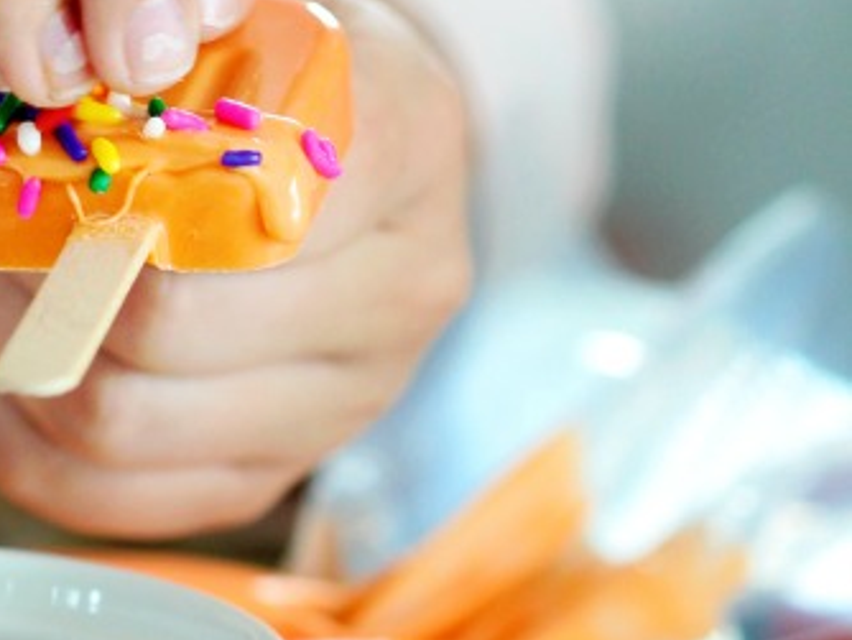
Checking: how far is the wooden popsicle stick at (75,307) from my camera right now?
[1] 34.8 cm
[2] 74.2 cm
[3] 108.3 cm
[4] 50.8 cm
-> 4
I need to know which is nearer the camera, the spot at (542,42) or the spot at (850,577).
[1] the spot at (850,577)
[2] the spot at (542,42)
-> 1
Compute the depth of the spot at (519,350) in camera coordinates.
[1] 50.1 cm
[2] 74.3 cm
-> 2
Could you work out the distance between the wooden popsicle stick at (75,307) and the spot at (695,399)?
[1] 14.1 cm
[2] 21.6 cm
[3] 33.0 cm
-> 2
Is the spot at (695,399) less than 100 cm out from the lens?
[1] Yes
[2] No
-> 1
Could you tell me how far apart the spot at (519,350) and the spot at (850,577) really are?
[1] 6.6 cm
[2] 18.0 cm
[3] 10.9 cm
[4] 4.0 cm
-> 3
